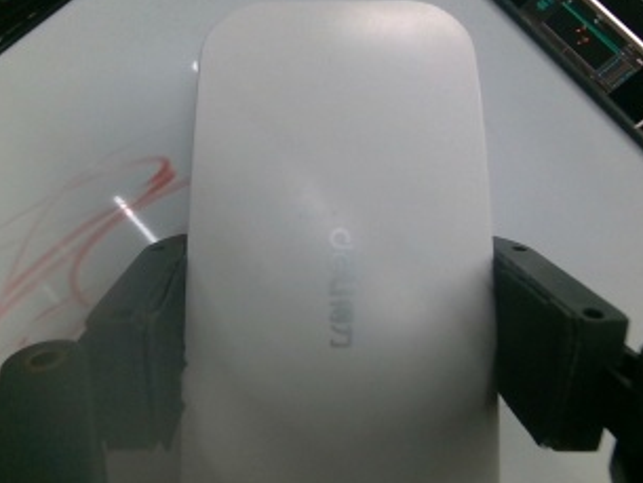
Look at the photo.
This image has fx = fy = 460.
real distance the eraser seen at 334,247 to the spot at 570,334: 4 cm
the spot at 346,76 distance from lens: 9 cm
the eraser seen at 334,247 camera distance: 9 cm
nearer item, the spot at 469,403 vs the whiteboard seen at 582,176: the spot at 469,403
